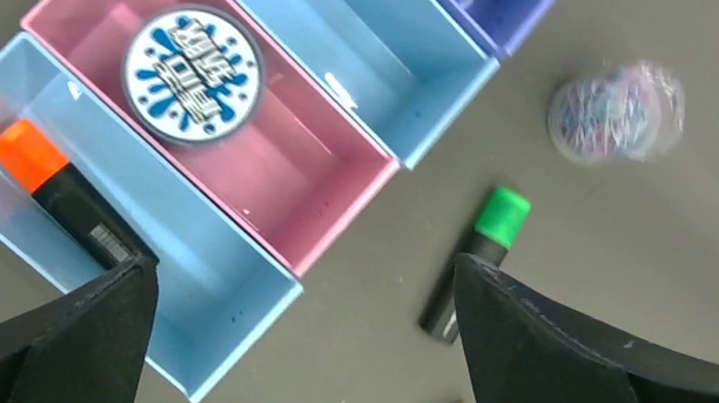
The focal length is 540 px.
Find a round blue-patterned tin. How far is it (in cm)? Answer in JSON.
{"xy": [192, 65], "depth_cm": 24.1}
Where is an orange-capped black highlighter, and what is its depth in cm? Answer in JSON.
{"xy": [24, 150], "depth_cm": 27.7}
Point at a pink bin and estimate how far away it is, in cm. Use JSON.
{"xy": [299, 171], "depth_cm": 32.5}
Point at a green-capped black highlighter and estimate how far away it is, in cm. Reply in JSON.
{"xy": [499, 226], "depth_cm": 33.9}
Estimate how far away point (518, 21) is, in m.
0.281
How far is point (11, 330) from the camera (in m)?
0.093
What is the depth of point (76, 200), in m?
0.282
